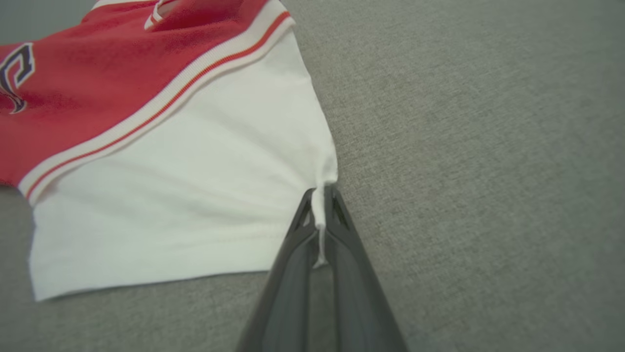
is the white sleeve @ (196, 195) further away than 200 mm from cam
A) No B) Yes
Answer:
A
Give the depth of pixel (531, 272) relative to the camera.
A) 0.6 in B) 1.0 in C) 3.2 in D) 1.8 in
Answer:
C
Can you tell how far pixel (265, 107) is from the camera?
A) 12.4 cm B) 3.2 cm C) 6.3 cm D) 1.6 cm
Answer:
A
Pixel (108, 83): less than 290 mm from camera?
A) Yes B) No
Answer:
A
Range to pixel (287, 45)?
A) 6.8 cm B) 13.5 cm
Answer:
B
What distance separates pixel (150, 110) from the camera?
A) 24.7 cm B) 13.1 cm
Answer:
B
